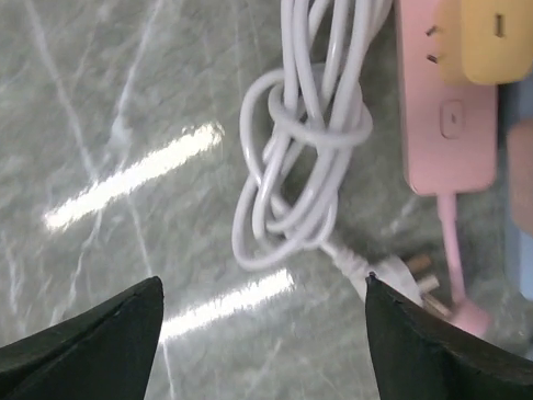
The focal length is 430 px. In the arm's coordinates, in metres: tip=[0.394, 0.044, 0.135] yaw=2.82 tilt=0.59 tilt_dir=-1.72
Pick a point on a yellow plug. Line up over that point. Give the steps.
Yellow plug: pixel (486, 20)
Spot straight below the gripper: (288, 223)
Error right in the picture ≈ 0.079 m
Error up in the picture ≈ 0.093 m
Picture right, in the arm's axes = (cos(yaw), sin(yaw)) = (cos(2.82), sin(2.82)) = (-0.949, 0.316)
Picture up, in the arm's axes = (-sin(yaw), cos(yaw)) = (-0.316, -0.949)
Move = error right × picture right + error up × picture up = 0.079 × (-0.949, 0.316) + 0.093 × (-0.316, -0.949) = (-0.104, -0.063) m
Goal = tip + move = (0.394, 0.044) + (-0.104, -0.063) = (0.290, -0.019) m
Length of the move = √((-0.104)² + (-0.063)²) = 0.122 m
Lined up before moving (within 0.02 m)? 0.122 ≥ 0.02, so no
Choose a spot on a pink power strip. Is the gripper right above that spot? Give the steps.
Pink power strip: pixel (450, 121)
Spot straight below the gripper: (288, 223)
Error right in the picture ≈ 0.080 m
Error up in the picture ≈ 0.054 m
Picture right, in the arm's axes = (cos(yaw), sin(yaw)) = (cos(2.82), sin(2.82)) = (-0.949, 0.316)
Picture up, in the arm's axes = (-sin(yaw), cos(yaw)) = (-0.316, -0.949)
Move = error right × picture right + error up × picture up = 0.080 × (-0.949, 0.316) + 0.054 × (-0.316, -0.949) = (-0.093, -0.026) m
Goal = tip + move = (0.394, 0.044) + (-0.093, -0.026) = (0.301, 0.018) m
Length of the move = √((-0.093)² + (-0.026)²) = 0.097 m
Lined up (within 0.02 m)? 0.097 ≥ 0.02, so no
